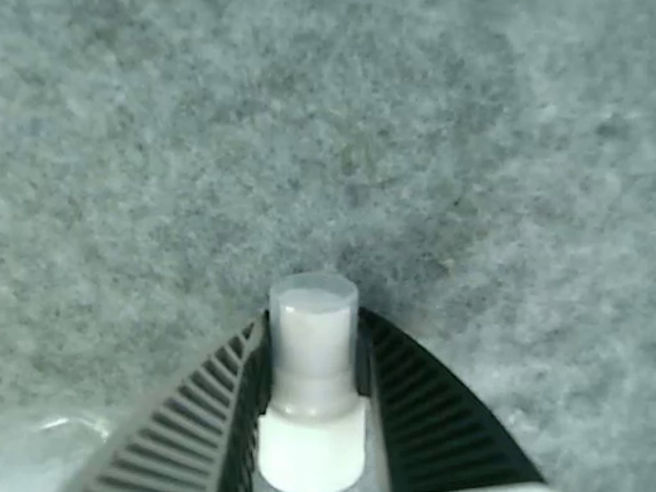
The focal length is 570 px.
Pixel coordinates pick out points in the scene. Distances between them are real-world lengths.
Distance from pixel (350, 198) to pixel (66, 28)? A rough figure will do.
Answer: 6 cm
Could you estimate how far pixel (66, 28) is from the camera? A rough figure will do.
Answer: 11 cm
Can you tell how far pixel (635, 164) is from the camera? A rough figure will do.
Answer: 11 cm
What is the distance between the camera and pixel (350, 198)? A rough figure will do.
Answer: 12 cm
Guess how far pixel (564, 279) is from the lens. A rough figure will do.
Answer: 12 cm
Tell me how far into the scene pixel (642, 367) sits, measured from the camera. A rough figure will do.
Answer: 13 cm
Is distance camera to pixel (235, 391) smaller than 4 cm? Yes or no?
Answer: no
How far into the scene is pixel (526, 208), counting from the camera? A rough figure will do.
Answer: 11 cm
